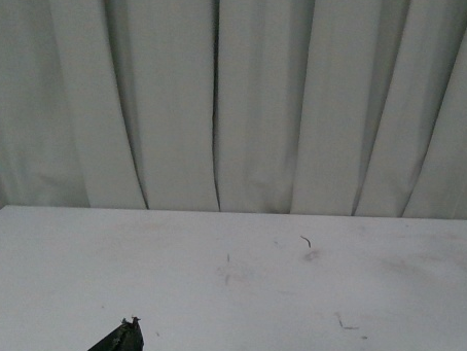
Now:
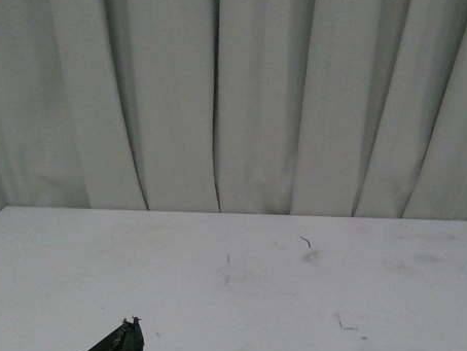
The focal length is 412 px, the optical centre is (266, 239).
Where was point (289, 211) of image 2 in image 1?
[289, 210]
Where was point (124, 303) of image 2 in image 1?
[124, 302]
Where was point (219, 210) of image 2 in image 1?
[219, 209]
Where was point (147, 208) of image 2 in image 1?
[147, 207]
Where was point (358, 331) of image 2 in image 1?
[358, 331]
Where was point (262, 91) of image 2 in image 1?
[262, 89]
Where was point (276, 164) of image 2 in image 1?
[276, 163]
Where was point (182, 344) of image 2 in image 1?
[182, 343]
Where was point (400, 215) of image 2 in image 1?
[400, 214]
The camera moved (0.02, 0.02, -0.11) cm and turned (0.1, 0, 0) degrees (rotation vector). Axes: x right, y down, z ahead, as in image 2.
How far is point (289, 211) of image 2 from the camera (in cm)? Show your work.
Match in image 1: (289, 210)
Lens distortion: small
Corrected for the turn = (289, 210) rotated by (-0.1, 0, 0) degrees = (289, 211)
Disparity in x = 289 − 289 = 0 px, too small to triangulate
Depth ≈ 69.8 cm
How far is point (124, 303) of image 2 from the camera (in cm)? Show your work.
Match in image 1: (124, 302)
Lens distortion: small
Corrected for the turn = (124, 302) rotated by (-0.1, 0, 0) degrees = (124, 303)
Disparity in x = 124 − 124 = 0 px, too small to triangulate
Depth ≈ 49.9 cm
